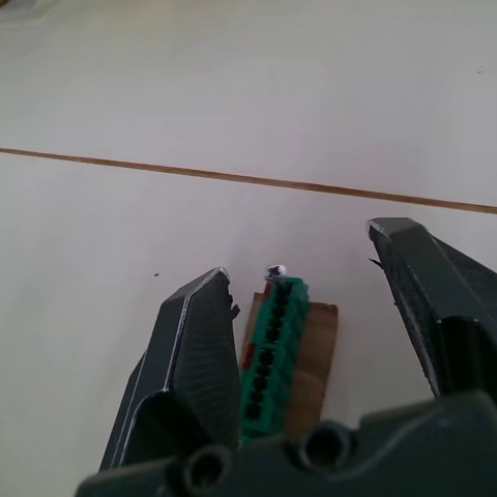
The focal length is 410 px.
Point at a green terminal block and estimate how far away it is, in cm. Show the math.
Location: (274, 353)
Edges: (248, 352), (294, 362)
Apparent span = sqrt((294 - 248)^2 + (362 - 352)^2) = 47 px
Actual span: about 1.3 cm
Depth = focal length * actual span / apparent span = 410 * 1.3 / 47 = 11.3 cm
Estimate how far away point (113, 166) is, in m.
0.196
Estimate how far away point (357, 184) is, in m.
0.148
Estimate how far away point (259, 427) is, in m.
0.098
